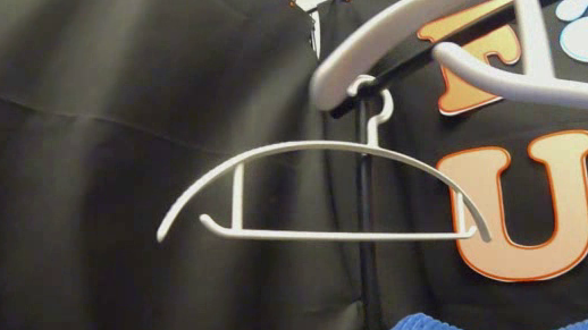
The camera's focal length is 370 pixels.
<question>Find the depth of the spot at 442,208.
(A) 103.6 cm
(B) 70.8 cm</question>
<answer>(B)</answer>
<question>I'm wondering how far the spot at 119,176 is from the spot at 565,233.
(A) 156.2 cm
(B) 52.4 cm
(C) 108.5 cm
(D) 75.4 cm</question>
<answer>(D)</answer>
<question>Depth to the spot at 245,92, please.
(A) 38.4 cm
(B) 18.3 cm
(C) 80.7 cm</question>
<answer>(C)</answer>
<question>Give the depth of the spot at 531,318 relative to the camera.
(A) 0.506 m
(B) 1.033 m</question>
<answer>(A)</answer>
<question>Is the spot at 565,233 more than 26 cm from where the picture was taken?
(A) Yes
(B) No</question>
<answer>(A)</answer>
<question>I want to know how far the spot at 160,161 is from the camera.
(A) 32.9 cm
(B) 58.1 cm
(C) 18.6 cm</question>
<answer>(B)</answer>
